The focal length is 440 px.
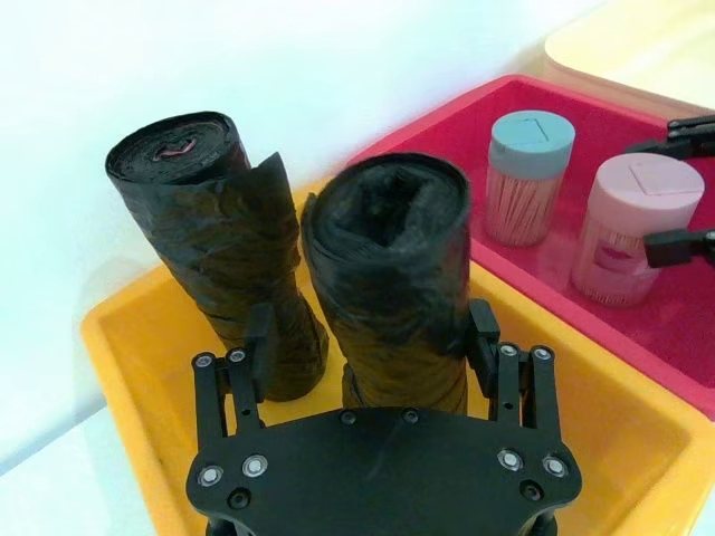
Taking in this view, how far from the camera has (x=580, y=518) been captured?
7.66 inches

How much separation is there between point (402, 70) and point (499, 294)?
0.597 feet

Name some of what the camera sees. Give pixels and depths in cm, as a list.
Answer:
- yellow bin (113,370): 20.6 cm
- garbage bag roll (385,257): 11.3 cm

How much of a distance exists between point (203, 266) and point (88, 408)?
169mm

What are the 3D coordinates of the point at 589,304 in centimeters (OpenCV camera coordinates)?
(14.5, 2.2, 27.2)

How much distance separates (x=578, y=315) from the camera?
19.6cm

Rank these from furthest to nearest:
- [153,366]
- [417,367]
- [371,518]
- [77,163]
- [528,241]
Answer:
[528,241] → [153,366] → [77,163] → [417,367] → [371,518]

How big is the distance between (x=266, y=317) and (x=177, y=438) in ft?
0.36

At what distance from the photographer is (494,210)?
306mm

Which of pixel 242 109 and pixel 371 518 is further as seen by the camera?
pixel 242 109

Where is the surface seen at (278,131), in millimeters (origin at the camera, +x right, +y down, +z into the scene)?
(-46, -82, 260)

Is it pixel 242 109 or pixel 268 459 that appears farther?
pixel 242 109

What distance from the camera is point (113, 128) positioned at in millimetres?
199

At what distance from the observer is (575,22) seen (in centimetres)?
39.4

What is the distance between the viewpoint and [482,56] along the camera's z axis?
35.0 centimetres

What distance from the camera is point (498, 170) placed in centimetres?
28.2

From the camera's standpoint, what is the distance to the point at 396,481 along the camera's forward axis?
0.10 meters

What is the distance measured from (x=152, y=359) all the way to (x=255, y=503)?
179 mm
